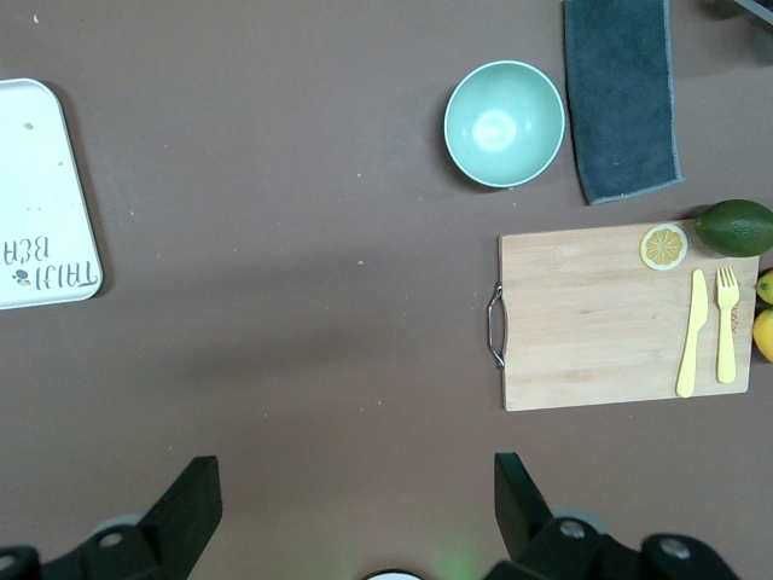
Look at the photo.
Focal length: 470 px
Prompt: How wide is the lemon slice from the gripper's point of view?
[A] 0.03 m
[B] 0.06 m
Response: B

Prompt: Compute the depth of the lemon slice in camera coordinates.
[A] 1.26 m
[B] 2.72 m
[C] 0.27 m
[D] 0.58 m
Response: D

